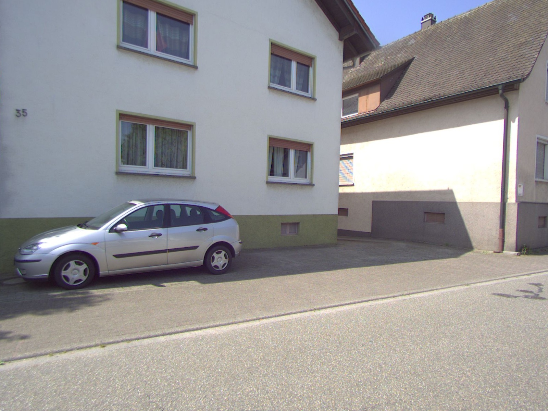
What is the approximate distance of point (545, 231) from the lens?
43.5ft

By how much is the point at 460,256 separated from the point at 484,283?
3188 mm

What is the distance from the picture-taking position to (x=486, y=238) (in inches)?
474

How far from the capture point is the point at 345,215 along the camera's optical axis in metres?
17.0

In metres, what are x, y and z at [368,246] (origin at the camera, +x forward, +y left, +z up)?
(11.31, -3.10, -1.29)

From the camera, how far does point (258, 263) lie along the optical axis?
7.64 m

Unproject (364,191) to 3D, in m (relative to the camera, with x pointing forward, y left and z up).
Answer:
(16.08, -4.20, 0.61)

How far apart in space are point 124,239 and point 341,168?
13.2 meters

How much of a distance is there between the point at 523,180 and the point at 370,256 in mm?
6782

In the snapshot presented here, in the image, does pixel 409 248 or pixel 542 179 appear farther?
pixel 542 179

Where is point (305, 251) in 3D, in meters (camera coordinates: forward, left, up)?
(9.79, -0.89, -1.27)

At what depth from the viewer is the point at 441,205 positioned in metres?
13.2

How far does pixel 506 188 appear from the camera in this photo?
11.6 m

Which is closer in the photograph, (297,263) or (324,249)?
(297,263)

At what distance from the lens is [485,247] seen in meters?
11.9

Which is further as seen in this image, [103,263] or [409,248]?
[409,248]

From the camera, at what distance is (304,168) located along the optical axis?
37.6 ft

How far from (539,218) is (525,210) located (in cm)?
163

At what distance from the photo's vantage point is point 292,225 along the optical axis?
36.7ft

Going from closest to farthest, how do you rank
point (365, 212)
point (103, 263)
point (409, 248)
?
point (103, 263)
point (409, 248)
point (365, 212)

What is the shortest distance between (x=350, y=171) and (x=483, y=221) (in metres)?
6.13

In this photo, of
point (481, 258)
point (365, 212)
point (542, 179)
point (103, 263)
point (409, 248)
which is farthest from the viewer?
point (365, 212)

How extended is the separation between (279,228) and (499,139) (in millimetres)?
7901
